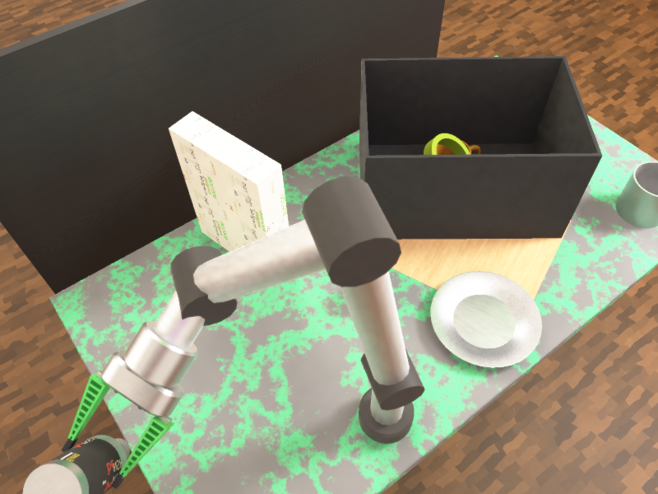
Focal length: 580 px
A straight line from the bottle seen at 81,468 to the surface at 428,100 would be 89.2 centimetres long.
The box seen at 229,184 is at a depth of 91.4 centimetres.
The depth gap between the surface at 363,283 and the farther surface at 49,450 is 105.4 centimetres.
